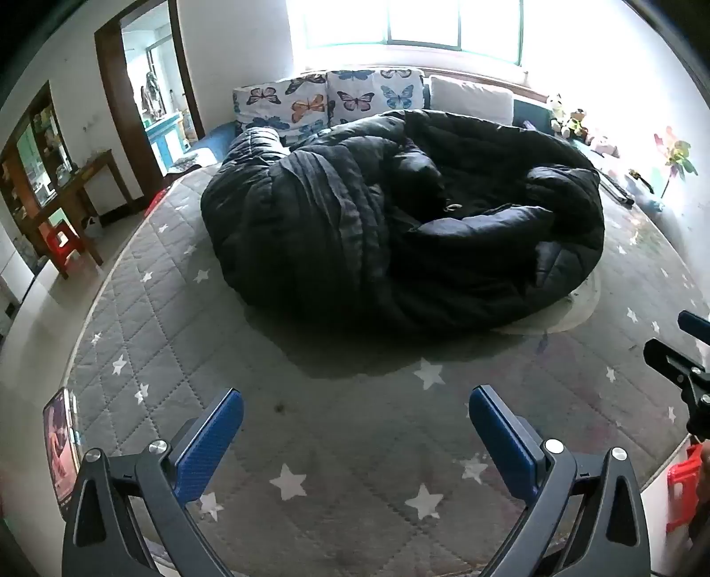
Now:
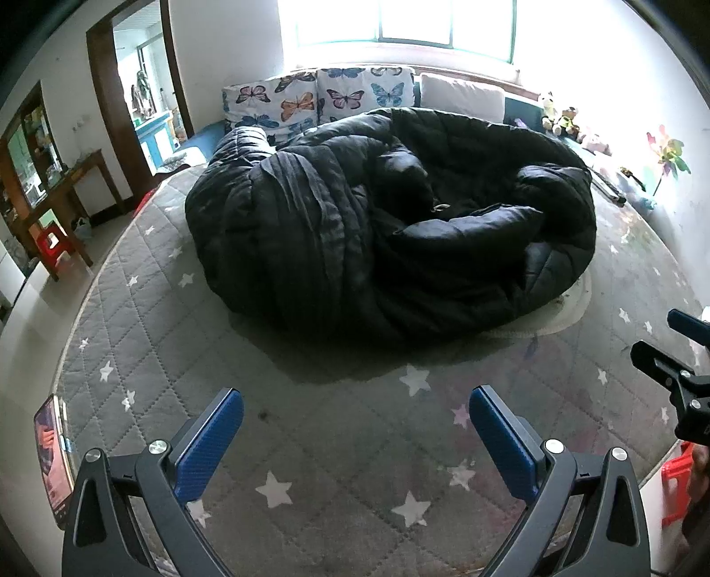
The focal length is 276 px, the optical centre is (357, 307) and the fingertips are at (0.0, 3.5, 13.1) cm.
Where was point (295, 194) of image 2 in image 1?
[315, 191]
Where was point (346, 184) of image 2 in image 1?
[364, 183]
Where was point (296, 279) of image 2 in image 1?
[317, 271]
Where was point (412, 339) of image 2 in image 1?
[429, 332]
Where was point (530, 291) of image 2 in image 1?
[541, 289]
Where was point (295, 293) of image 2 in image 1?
[314, 286]
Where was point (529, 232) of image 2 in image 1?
[539, 231]
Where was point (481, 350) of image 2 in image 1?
[495, 346]
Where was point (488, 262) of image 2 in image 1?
[501, 259]
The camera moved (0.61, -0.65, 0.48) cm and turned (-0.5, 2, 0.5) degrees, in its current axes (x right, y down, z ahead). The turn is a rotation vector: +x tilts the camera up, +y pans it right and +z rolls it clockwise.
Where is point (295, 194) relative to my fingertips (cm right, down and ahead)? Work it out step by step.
Match in image 1: (315, 191)
Lens distortion: small
Corrected for the turn = (315, 191) rotated by (0.5, -2, -0.5) degrees = (304, 188)
Shift in x = 304 - 295 = 9 px, too small to triangulate
Depth by eye ~ 17.5 cm
Right of the camera ~ -4.2 cm
Down from the camera ~ -7.8 cm
From the fingertips = (right, down, depth) - fingertips = (-4.2, -7.8, 17.5) - (0.0, 3.5, 13.1) = (-4.2, -11.3, 4.4) cm
If I closed now, would that point be between the fingertips? no
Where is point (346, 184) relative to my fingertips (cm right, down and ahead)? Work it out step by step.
Match in image 1: (364, 183)
Lens distortion: small
Corrected for the turn = (364, 183) rotated by (0.5, -2, -0.5) degrees = (353, 180)
Shift in x = 353 - 346 = 7 px, too small to triangulate
Depth by eye ~ 20.4 cm
Right of the camera ~ -0.8 cm
Down from the camera ~ -9.8 cm
From the fingertips = (right, down, depth) - fingertips = (-0.8, -9.8, 20.4) - (0.0, 3.5, 13.1) = (-0.8, -13.3, 7.3) cm
If I closed now, would that point be between the fingertips? no
